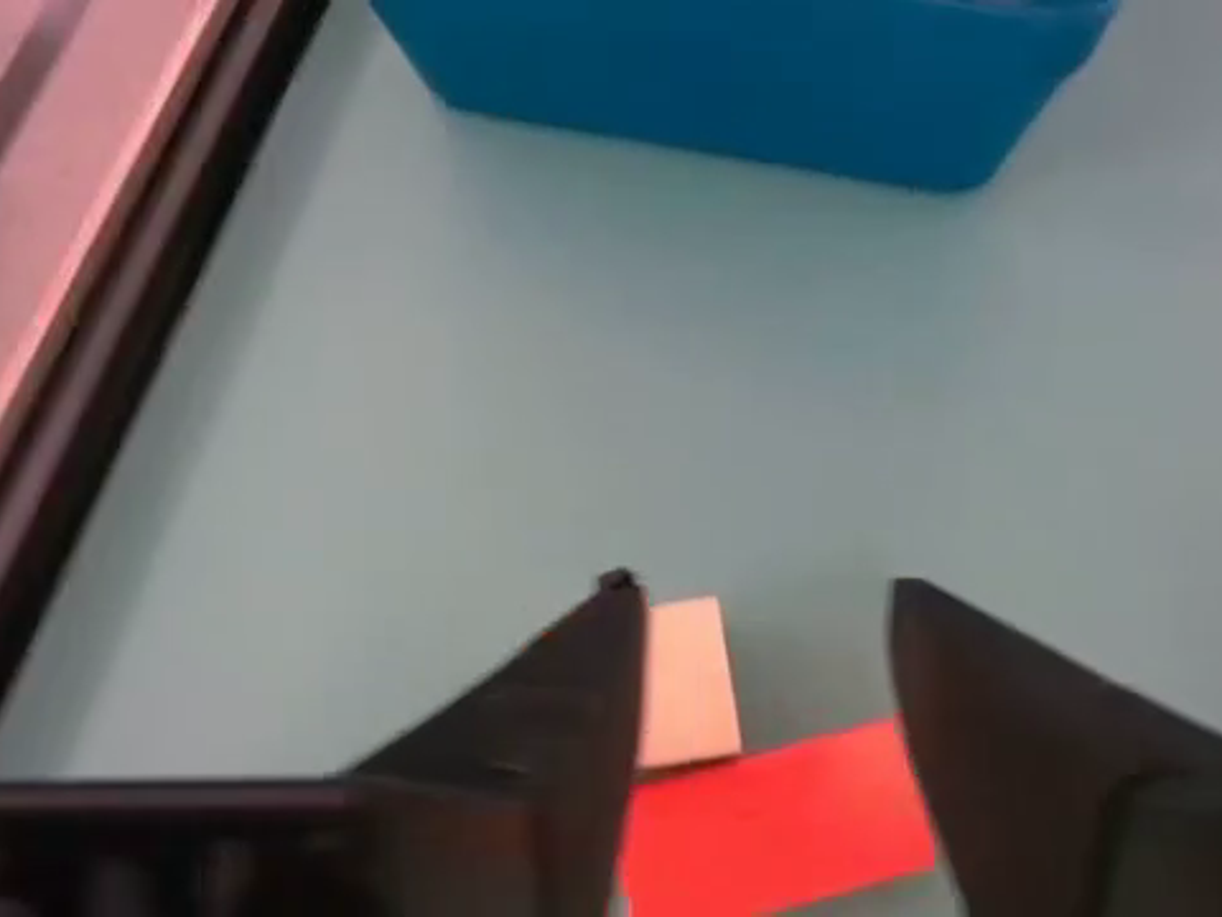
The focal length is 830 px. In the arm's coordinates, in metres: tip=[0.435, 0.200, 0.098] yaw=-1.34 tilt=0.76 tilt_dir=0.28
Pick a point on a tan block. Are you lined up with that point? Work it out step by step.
Tan block: pixel (688, 686)
Spot straight below the gripper: (763, 696)
Error right in the picture ~ -0.015 m
Error up in the picture ~ -0.003 m
Picture right, in the arm's axes = (cos(yaw), sin(yaw)) = (cos(-1.34), sin(-1.34)) = (0.229, -0.973)
Picture up, in the arm's axes = (-sin(yaw), cos(yaw)) = (0.973, 0.229)
Move = error right * picture right + error up * picture up = -0.015 * (0.229, -0.973) + (-0.003) * (0.973, 0.229) = (-0.006, 0.014) m
Goal = tip + move = (0.435, 0.200) + (-0.006, 0.014) = (0.429, 0.214) m
Length of the move = sqrt((-0.006)**2 + 0.014**2) = 0.015 m
Lined up (within 0.02 m)? 0.015 < 0.02, so yes
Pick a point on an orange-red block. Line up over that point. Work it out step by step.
Orange-red block: pixel (782, 813)
Spot straight below the gripper: (763, 696)
Error right in the picture ~ 0.002 m
Error up in the picture ~ -0.025 m
Picture right, in the arm's axes = (cos(yaw), sin(yaw)) = (cos(-1.34), sin(-1.34)) = (0.229, -0.973)
Picture up, in the arm's axes = (-sin(yaw), cos(yaw)) = (0.973, 0.229)
Move = error right * picture right + error up * picture up = 0.002 * (0.229, -0.973) + (-0.025) * (0.973, 0.229) = (-0.024, -0.008) m
Goal = tip + move = (0.435, 0.200) + (-0.024, -0.008) = (0.411, 0.192) m
Length of the move = sqrt((-0.024)**2 + (-0.008)**2) = 0.025 m
Lined up to begin with (within 0.02 m)? 0.025 >= 0.02, so no
